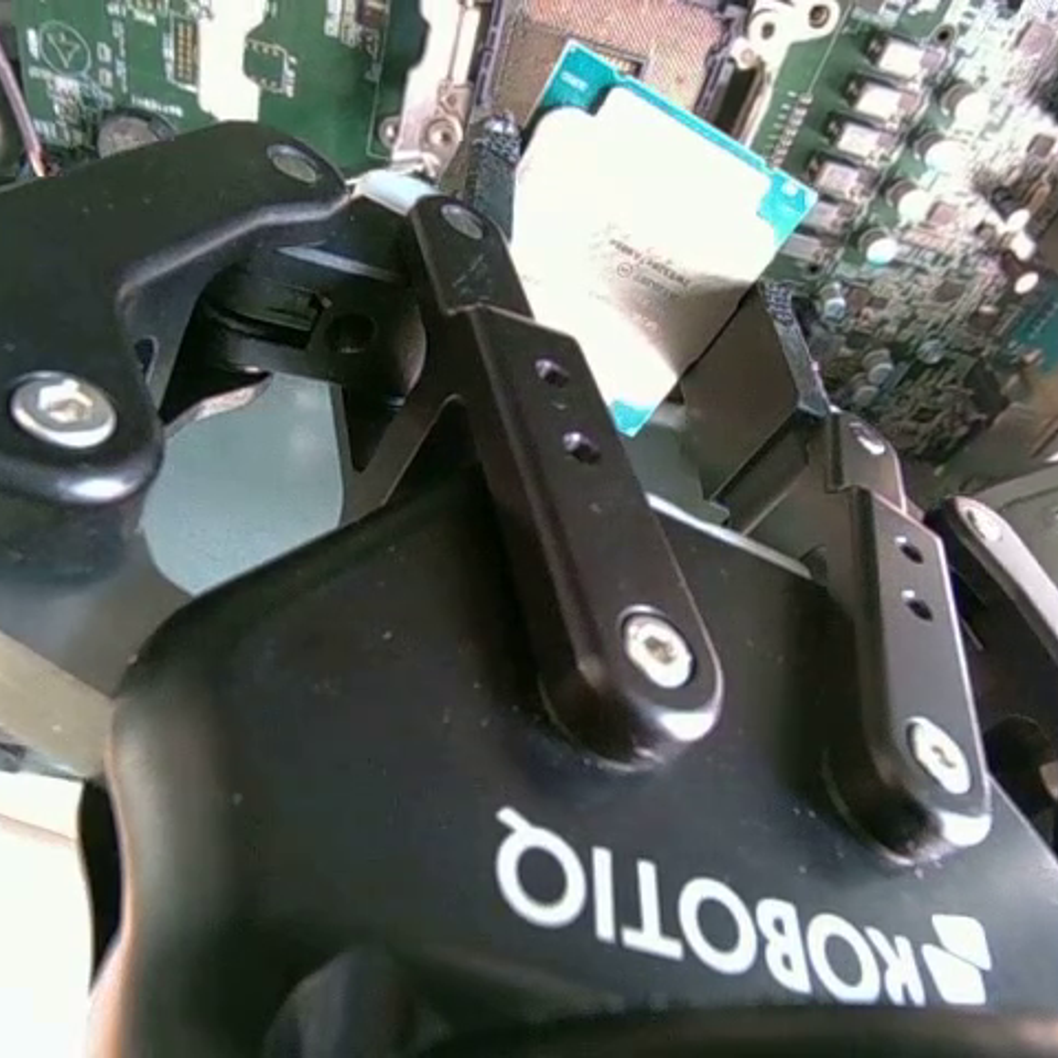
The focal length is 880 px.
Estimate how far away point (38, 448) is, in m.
0.056
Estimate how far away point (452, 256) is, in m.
0.095
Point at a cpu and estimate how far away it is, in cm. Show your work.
Location: (651, 210)
Endpoints: (514, 176), (725, 316)
Size in the image = √((725 - 514)² + (316 - 176)²) = 253 px
Real size ≈ 4.0 cm
Depth = focal length × real size / size in the image = 880 × 4.0 / 253 = 13.9 cm
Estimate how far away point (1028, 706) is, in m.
0.098
